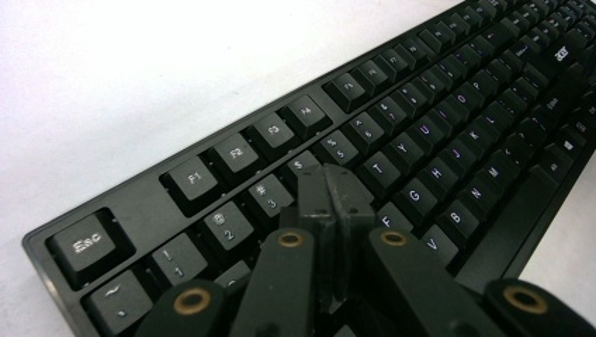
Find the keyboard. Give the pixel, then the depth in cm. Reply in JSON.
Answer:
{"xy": [435, 141], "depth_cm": 14.8}

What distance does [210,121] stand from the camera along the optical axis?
14.9cm

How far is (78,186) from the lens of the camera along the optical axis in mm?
121

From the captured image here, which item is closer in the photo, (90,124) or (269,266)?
(269,266)

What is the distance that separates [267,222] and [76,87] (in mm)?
112

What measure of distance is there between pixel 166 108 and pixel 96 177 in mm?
44

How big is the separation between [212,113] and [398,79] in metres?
0.10

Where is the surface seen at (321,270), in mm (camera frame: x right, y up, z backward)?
(6, -27, -80)

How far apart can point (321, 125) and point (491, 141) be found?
0.09 meters

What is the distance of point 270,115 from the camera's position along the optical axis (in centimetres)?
13.0

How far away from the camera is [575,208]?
179 millimetres

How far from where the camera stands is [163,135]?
0.14 meters

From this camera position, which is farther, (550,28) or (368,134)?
(550,28)

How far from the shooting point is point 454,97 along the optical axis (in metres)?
0.17

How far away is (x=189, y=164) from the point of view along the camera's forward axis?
11.2 cm

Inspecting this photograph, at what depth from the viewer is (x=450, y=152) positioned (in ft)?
0.48

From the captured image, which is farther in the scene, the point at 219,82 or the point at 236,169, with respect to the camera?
the point at 219,82

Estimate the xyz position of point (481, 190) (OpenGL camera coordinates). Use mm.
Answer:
(86, -10, -142)
